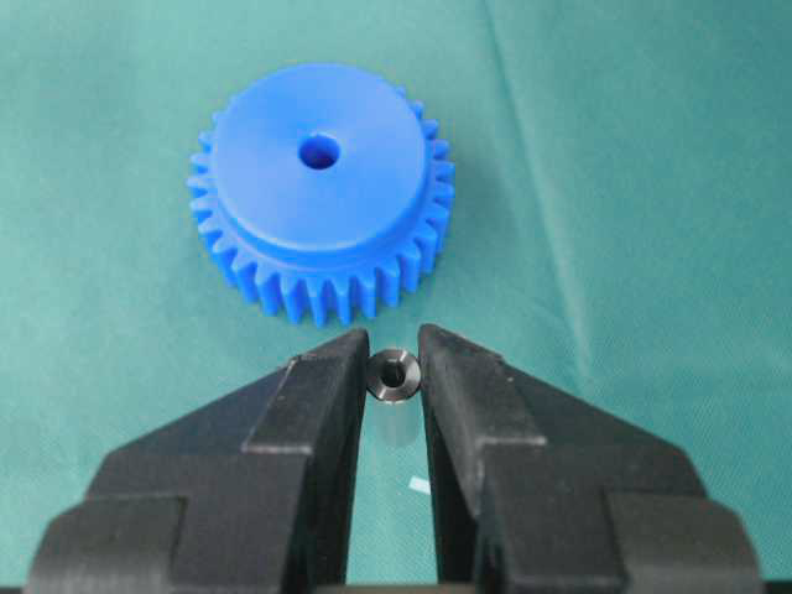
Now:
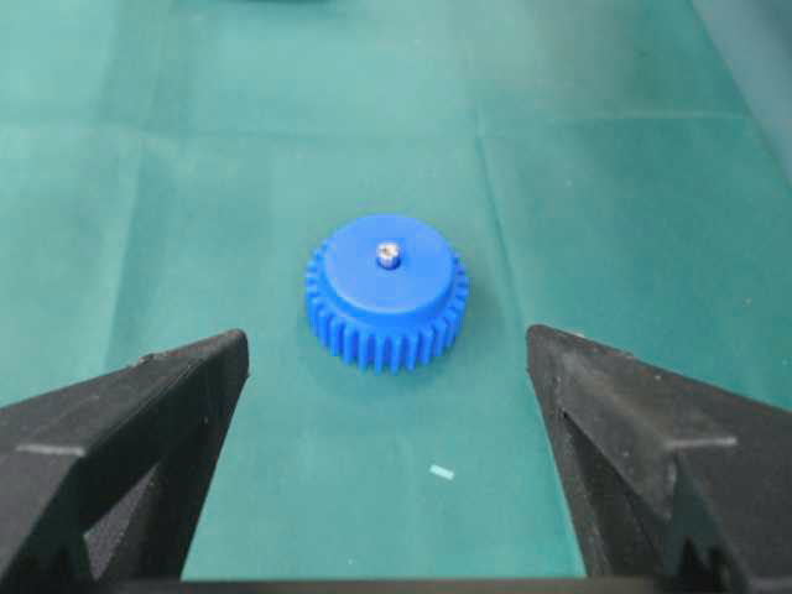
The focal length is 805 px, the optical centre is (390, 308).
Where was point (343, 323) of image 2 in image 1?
[252, 266]
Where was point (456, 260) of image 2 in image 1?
[431, 135]
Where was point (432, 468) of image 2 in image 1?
[412, 483]
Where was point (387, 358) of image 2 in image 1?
[332, 307]
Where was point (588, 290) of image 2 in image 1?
[640, 156]
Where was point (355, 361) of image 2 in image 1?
[283, 313]
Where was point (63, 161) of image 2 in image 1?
out of view
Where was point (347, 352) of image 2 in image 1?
[266, 302]
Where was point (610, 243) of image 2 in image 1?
[674, 70]
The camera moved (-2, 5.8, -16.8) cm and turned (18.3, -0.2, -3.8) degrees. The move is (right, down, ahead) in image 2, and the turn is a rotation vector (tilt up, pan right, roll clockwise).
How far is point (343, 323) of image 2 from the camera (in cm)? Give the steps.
In image 1: (252, 266)
Lens distortion: small
With the camera's turn undone = (252, 266) rotated by (-18.3, 0.2, 3.8) degrees = (245, 519)
Disparity in y = 519 - 323 = 196 px
Pixels from centre = 519 - 308 = 211 px
Depth = (focal length * move down - pixels from centre * move ahead) / disparity = (805 * 5.8 - 211 * (-16.8)) / 196 = (4669 - (-3544.8)) / 196 = 8213.8 / 196 = 41.9 cm
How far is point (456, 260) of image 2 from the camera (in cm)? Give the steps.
In image 1: (431, 135)
Lens distortion: small
With the camera's turn undone = (431, 135) rotated by (-18.3, 0.2, 3.8) degrees = (436, 398)
Disparity in y = 398 - 260 = 138 px
Pixels from centre = 398 - 308 = 90 px
Depth = (focal length * move down - pixels from centre * move ahead) / disparity = (805 * 5.8 - 90 * (-16.8)) / 138 = (4669 - (-1512)) / 138 = 6181 / 138 = 44.8 cm
